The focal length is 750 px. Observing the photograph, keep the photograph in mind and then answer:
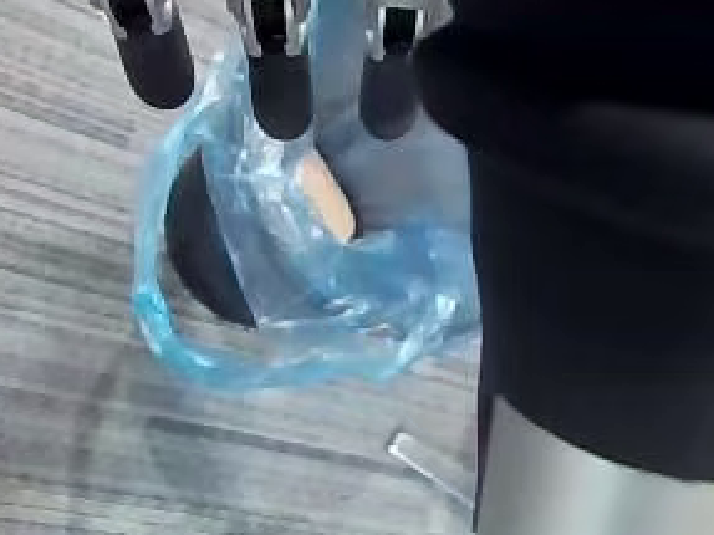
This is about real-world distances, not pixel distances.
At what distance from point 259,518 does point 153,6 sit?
0.520m

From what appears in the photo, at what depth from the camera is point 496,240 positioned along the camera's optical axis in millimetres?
72

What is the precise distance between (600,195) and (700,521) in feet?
0.131

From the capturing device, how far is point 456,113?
2.68 inches

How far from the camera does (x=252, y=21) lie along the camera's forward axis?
0.154 metres

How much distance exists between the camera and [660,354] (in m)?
0.065

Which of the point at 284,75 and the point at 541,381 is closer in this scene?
the point at 541,381

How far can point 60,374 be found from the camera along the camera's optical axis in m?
0.556

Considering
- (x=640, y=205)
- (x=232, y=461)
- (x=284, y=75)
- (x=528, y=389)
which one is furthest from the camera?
(x=232, y=461)

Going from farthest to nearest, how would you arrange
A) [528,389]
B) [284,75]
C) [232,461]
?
[232,461]
[284,75]
[528,389]

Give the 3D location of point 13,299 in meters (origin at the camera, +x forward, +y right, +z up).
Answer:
(0.546, -0.236, -0.021)

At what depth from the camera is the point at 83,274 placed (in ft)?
1.850

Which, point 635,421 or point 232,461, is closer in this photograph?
point 635,421

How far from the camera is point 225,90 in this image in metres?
0.398

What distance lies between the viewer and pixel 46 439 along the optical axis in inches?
21.66

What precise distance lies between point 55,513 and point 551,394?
1.802 feet

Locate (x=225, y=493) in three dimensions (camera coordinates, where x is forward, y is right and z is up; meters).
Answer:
(0.597, -0.100, -0.173)

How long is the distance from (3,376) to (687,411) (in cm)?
54.8

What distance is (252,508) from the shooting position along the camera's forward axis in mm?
606

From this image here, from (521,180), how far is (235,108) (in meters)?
0.346

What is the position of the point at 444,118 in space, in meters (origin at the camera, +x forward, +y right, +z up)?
(0.071, 0.008, 0.014)
